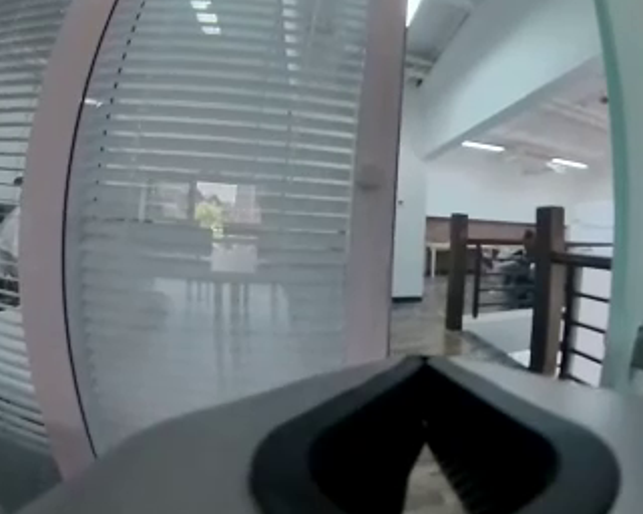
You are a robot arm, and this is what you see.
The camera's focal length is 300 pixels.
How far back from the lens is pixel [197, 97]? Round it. 35 cm
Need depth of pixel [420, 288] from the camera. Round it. 401 cm
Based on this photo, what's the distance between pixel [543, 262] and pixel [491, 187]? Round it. 251 cm
